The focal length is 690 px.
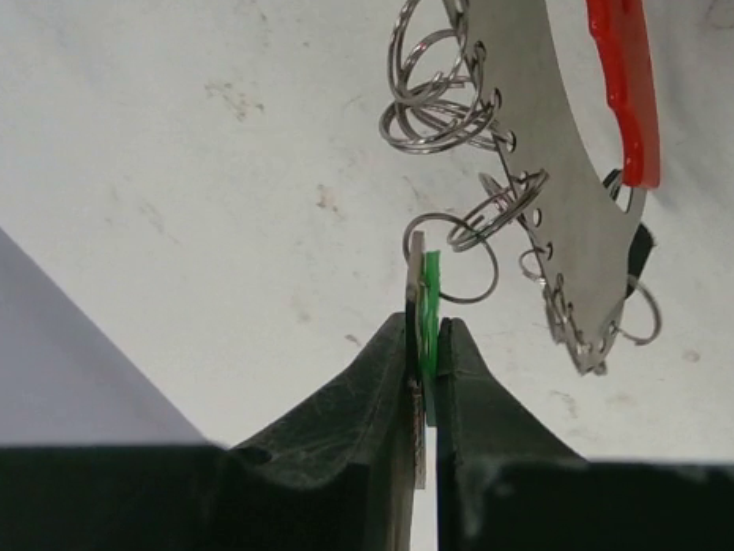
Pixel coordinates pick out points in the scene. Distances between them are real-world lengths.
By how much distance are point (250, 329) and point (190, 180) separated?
11.3 centimetres

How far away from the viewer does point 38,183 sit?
532mm

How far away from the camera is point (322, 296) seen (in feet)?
1.317

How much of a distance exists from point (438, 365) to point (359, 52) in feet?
0.653

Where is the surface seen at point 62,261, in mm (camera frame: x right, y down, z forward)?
(-246, -12, 592)

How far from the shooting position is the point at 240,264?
0.433 m

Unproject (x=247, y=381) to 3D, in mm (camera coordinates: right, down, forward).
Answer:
(-86, 78, 523)

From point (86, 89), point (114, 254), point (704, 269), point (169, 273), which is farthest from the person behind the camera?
point (114, 254)

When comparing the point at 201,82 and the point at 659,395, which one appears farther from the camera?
the point at 201,82

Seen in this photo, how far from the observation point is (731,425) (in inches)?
11.10

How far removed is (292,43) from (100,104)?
0.559 feet

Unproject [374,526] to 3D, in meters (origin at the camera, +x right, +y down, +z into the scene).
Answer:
(0.001, 0.026, 0.072)

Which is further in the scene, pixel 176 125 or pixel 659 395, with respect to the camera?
pixel 176 125

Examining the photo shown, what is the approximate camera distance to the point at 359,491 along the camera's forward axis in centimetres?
6.2

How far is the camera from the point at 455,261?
0.323 metres

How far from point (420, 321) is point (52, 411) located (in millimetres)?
586

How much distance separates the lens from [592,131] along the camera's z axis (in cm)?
24.1

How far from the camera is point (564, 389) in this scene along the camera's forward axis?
1.080 ft

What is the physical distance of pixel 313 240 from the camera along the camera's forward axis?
37.6cm

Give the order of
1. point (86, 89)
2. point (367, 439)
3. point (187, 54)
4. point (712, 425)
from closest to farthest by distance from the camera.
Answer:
point (367, 439) < point (712, 425) < point (187, 54) < point (86, 89)

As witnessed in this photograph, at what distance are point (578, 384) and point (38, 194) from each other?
425 millimetres

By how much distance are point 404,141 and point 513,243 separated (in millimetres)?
65

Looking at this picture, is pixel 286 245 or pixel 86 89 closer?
pixel 286 245
